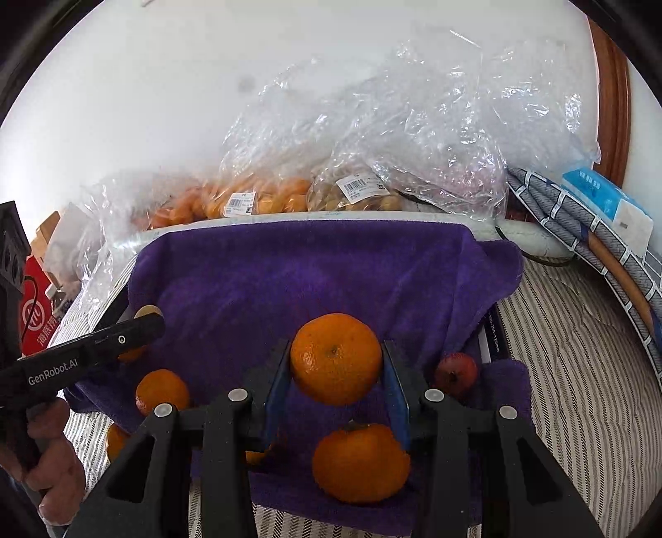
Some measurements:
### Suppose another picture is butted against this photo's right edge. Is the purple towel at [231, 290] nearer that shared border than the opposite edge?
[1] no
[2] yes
[1]

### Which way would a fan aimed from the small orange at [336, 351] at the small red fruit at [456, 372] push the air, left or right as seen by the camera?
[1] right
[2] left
[1]

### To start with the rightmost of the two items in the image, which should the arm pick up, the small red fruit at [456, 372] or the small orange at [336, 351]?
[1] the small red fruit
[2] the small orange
[1]

